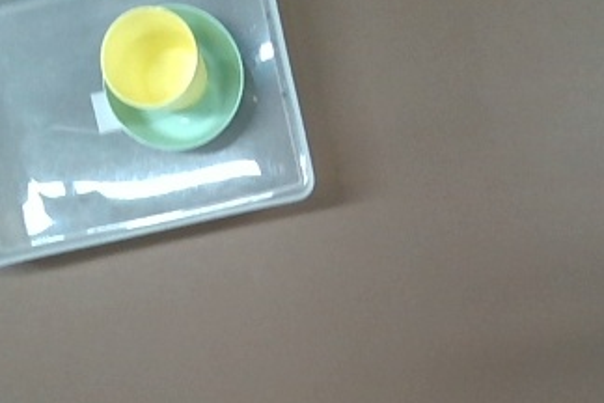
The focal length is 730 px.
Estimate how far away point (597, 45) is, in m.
0.640
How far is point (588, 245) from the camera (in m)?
0.658
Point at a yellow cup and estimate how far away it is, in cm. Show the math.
Location: (153, 69)
Edge pixels: (153, 6), (153, 111)
Size in pixels = 111 − 6 = 105 px
Real size ≈ 8.2 cm
Distance from the camera = focal length × real size / size in pixels = 730 × 8.2 / 105 = 57.0 cm
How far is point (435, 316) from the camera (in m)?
0.667
